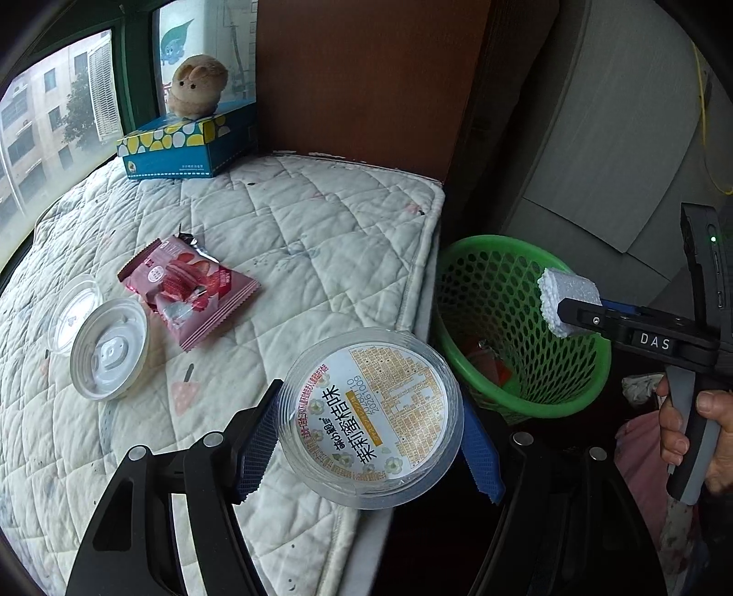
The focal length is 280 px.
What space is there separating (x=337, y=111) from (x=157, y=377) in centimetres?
37.6

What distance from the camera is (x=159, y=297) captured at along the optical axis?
18.5cm

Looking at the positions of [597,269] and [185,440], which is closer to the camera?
[185,440]

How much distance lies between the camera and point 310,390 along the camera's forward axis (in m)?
0.10

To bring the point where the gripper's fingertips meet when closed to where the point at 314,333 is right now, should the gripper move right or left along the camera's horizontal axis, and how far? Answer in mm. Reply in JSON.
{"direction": "left", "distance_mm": 36}

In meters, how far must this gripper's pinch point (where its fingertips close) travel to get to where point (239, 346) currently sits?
0.11

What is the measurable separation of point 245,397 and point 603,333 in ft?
0.81

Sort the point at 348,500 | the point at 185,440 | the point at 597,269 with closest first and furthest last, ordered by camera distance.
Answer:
the point at 348,500 → the point at 185,440 → the point at 597,269

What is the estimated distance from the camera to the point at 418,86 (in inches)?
10.38

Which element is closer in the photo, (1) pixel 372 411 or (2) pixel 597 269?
(1) pixel 372 411

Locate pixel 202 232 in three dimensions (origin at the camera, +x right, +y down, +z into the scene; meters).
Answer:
(-0.173, -0.084, 0.256)

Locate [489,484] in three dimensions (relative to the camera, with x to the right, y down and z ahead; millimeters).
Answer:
(36, 49, 64)

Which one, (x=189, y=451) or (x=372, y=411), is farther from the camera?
(x=372, y=411)

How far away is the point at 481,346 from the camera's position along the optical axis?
19.91 inches

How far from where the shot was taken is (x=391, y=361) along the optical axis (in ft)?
0.35

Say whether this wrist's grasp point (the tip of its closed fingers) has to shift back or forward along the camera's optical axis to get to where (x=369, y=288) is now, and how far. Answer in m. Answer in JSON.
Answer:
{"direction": "forward", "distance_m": 0.098}

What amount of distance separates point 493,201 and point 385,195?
0.53 metres

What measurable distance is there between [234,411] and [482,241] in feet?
1.21

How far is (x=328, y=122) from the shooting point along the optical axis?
13.04 inches

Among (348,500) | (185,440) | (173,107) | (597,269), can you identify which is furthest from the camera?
(597,269)

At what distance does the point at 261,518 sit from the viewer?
12.2 cm

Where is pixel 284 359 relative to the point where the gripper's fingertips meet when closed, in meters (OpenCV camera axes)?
(-0.055, -0.003, 0.055)

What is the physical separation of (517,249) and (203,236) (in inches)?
16.55

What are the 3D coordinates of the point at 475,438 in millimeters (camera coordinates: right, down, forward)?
(37, 42, 83)

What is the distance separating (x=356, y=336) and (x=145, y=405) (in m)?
0.17

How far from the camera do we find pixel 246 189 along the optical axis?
0.31 metres

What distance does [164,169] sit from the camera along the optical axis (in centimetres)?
31.1
